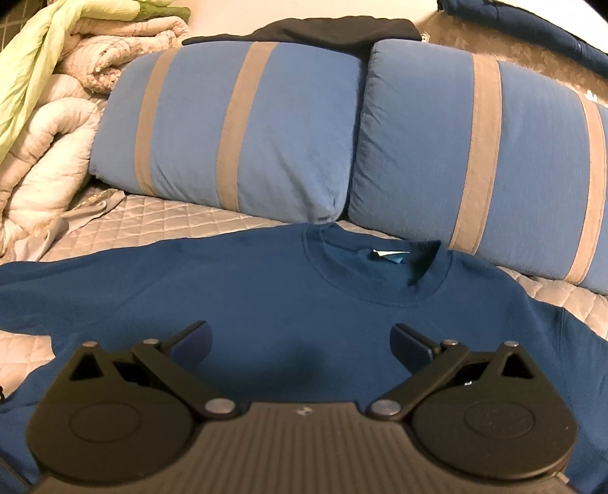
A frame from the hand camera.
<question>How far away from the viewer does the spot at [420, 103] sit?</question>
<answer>337mm</answer>
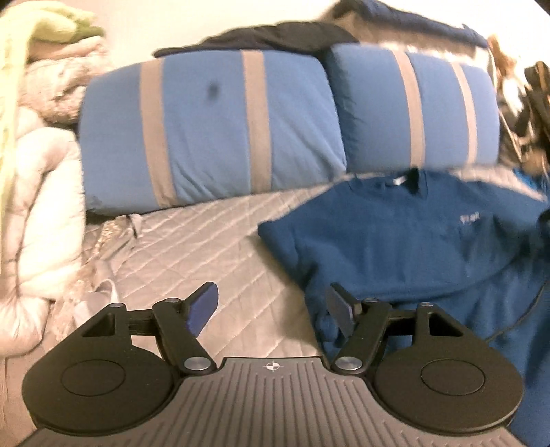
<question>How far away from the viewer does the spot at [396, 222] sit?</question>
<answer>352mm</answer>
